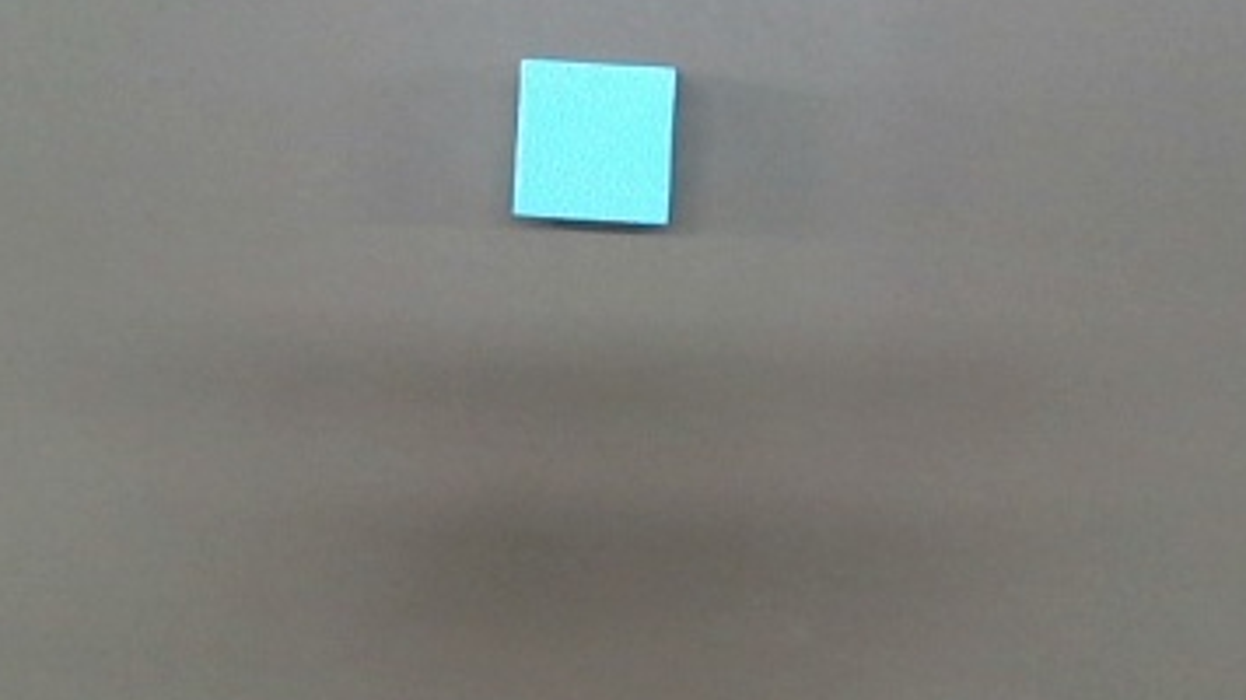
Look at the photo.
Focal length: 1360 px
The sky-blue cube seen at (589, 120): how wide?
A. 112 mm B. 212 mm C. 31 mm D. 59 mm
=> D
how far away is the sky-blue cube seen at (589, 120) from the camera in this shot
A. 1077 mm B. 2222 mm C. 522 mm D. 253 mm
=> C
